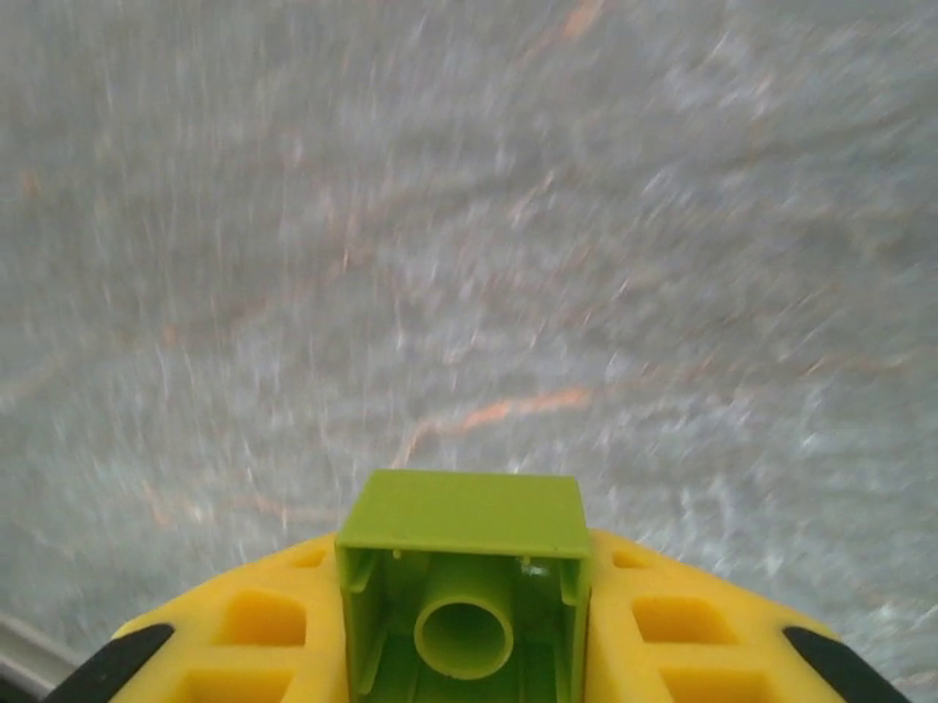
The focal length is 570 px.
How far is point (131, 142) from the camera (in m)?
0.354
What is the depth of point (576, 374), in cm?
23.6
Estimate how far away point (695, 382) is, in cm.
21.9
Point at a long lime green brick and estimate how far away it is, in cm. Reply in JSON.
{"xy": [463, 567], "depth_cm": 8.0}
